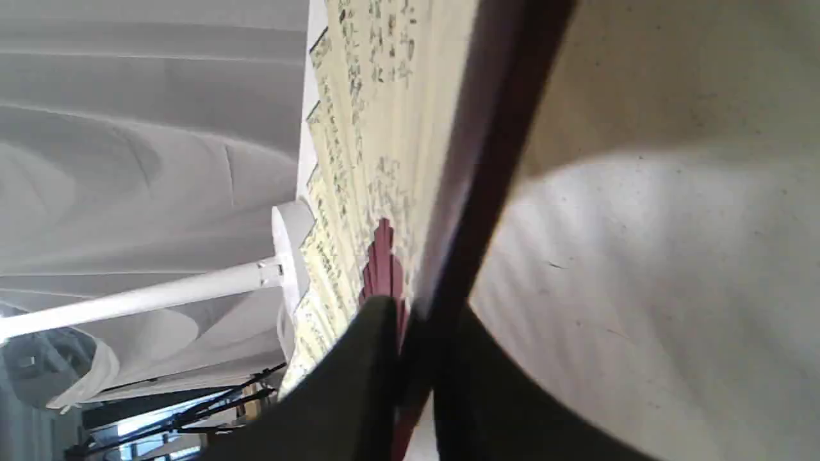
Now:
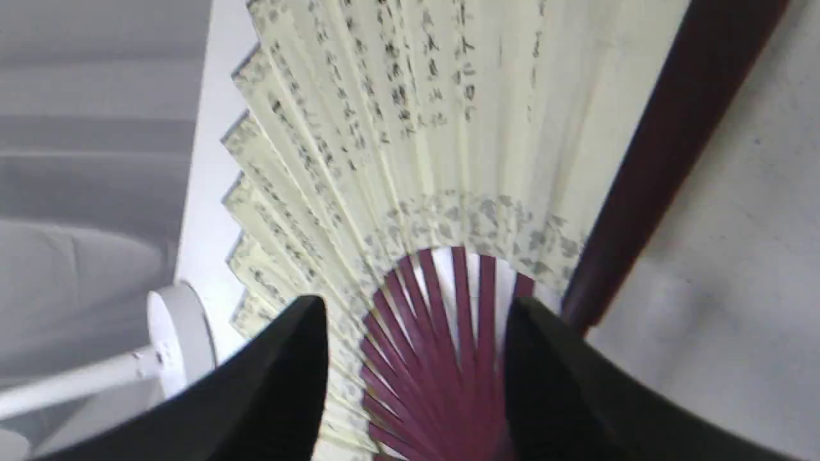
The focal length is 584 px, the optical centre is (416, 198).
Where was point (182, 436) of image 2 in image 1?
on the gripper
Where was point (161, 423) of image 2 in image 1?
on the gripper
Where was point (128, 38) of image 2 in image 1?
out of view
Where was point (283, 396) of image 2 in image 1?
on the gripper
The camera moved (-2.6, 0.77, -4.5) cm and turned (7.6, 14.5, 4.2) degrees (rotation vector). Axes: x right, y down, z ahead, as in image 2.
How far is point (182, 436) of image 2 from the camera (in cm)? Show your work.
Same point in image 1: it moves with the camera, so can't triangulate
Depth by eye ≈ 6.5 cm
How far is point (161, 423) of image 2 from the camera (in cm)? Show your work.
Same point in image 1: it moves with the camera, so can't triangulate
Depth by eye ≈ 6.9 cm
